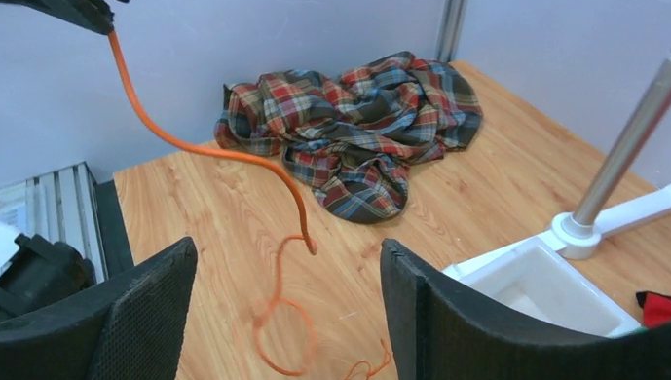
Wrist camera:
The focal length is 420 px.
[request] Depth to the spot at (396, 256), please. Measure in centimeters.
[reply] 12.5 cm
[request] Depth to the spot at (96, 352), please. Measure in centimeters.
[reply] 7.4 cm
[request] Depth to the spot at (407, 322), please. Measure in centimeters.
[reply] 11.1 cm
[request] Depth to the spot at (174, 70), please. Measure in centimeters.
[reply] 63.7 cm
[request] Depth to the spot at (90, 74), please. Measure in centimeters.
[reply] 58.1 cm
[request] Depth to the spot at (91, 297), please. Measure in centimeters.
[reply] 8.8 cm
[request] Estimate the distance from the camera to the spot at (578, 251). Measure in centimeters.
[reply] 53.2 cm
